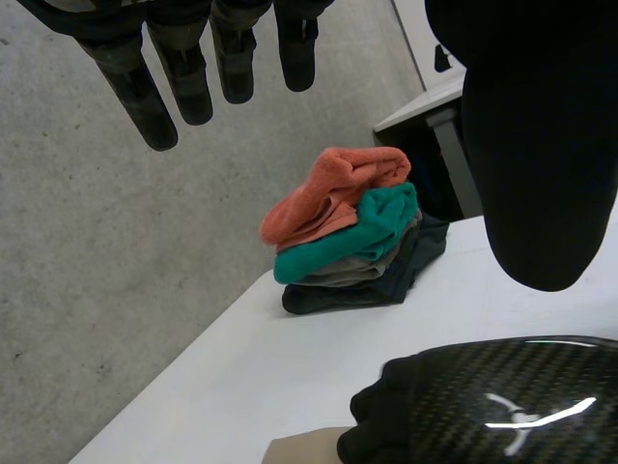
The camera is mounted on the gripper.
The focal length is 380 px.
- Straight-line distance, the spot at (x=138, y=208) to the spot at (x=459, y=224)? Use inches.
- 23.3 inches
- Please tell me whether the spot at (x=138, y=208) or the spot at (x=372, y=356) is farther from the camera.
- the spot at (x=138, y=208)
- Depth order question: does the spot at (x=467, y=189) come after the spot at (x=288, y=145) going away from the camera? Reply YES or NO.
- YES
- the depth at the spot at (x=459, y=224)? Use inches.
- 26.3 inches
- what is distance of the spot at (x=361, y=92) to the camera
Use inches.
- 66.5 inches
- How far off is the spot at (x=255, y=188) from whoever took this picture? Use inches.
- 39.1 inches
